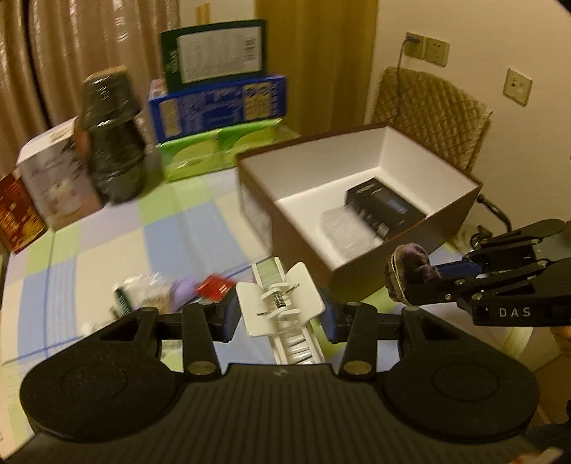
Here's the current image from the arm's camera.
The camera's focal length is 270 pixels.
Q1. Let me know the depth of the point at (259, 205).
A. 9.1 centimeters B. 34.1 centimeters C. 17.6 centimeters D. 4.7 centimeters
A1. B.

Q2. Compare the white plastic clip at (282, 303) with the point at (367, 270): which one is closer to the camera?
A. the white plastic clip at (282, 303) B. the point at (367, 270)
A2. A.

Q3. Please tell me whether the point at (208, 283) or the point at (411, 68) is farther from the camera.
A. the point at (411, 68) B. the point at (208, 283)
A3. A.

